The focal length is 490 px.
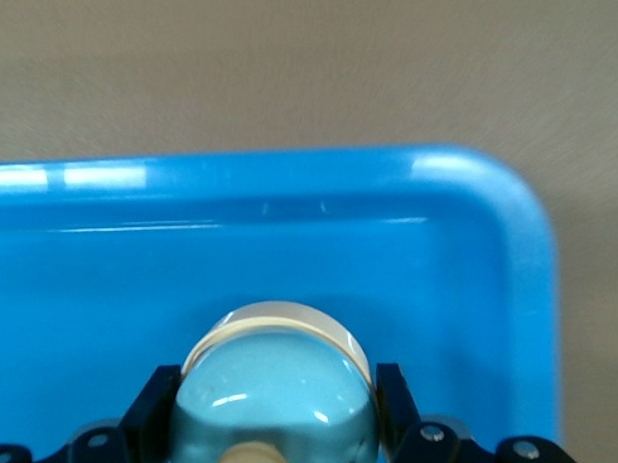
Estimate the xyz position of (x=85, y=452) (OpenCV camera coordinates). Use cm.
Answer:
(-5.0, 4.9, 11.0)

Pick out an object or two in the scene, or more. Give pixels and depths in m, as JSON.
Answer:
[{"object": "blue tray", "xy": [280, 236], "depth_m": 0.180}, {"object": "light blue bell", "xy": [278, 387], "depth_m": 0.124}]

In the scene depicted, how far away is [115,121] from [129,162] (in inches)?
1.76

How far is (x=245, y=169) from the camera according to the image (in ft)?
0.482

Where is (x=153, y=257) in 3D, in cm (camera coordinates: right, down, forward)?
(-5.8, 1.0, 18.4)

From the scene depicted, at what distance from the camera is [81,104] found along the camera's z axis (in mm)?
184

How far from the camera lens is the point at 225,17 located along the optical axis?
0.582ft

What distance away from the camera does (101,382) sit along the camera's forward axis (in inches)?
7.48

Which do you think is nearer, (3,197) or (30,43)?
(3,197)

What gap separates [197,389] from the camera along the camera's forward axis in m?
0.129

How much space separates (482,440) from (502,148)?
102 mm

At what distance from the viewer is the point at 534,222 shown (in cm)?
14.5

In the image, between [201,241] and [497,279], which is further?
[201,241]

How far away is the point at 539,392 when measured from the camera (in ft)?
0.492

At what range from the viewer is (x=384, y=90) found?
176 mm

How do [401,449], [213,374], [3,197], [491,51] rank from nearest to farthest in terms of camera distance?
[401,449] → [213,374] → [3,197] → [491,51]

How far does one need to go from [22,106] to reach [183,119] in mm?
64

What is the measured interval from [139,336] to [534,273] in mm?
141
